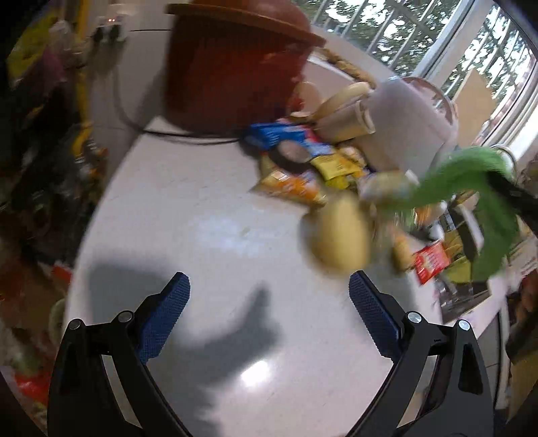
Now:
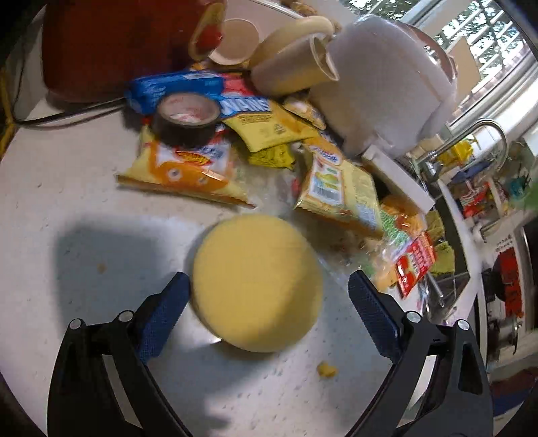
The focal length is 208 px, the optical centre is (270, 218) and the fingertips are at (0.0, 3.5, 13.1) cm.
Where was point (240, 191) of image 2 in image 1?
[322, 200]
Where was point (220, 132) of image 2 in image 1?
[309, 166]
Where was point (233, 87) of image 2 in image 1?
[309, 136]
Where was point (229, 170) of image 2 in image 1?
[316, 188]
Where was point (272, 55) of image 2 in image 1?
[330, 114]
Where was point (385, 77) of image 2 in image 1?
[404, 129]
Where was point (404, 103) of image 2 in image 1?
[417, 147]
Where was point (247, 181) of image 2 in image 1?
[325, 195]
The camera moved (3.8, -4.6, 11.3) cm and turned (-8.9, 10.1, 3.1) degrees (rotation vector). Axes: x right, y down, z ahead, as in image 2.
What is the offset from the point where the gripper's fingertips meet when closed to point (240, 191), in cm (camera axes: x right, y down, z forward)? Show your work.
Same point in image 1: (322, 200)
Lens distortion: too large to triangulate
Depth by eye: about 13.9 cm
Right of the camera = (x - centre x) * depth / focal length = (240 - 270) * 13.9 / 208 = -2.0 cm
Down from the camera = (y - centre y) * depth / focal length = (191 - 218) * 13.9 / 208 = -1.8 cm
From the fingertips = (right, down, depth) - fingertips = (-2.0, -1.8, 13.9) - (0.0, 3.5, 13.1) = (-2.0, -5.3, 0.8) cm
Between the fingers? no
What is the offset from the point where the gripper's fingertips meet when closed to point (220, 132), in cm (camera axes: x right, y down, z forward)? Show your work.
Same point in image 1: (309, 166)
Lens distortion: too large to triangulate
Depth by eye: about 14.8 cm
Right of the camera: about -3.9 cm
Down from the camera: about -6.7 cm
From the fingertips = (right, down, depth) - fingertips = (-3.9, -6.7, 14.8) - (0.0, 3.5, 13.1) = (-3.9, -10.2, 1.7) cm
Between the fingers? no
